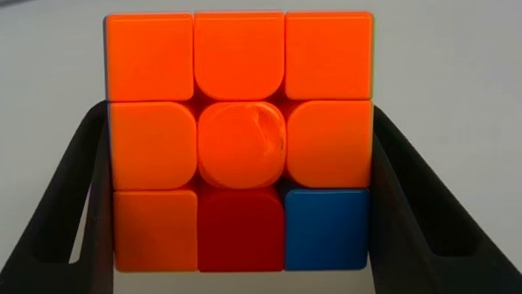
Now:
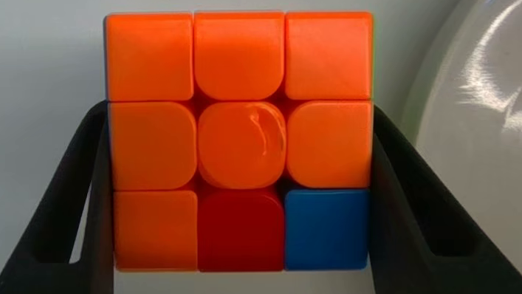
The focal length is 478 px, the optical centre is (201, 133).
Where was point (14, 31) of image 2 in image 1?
out of view
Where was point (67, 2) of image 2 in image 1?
out of view
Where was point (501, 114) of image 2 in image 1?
hidden
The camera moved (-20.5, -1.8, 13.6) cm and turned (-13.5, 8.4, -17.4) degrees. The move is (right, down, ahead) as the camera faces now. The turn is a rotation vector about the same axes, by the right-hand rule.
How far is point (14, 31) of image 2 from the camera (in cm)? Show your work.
Match in image 1: out of view, so can't triangulate
Depth by eye ≈ 16.6 cm
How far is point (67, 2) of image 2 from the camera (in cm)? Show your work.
Match in image 1: out of view, so can't triangulate
Depth by eye ≈ 16.7 cm
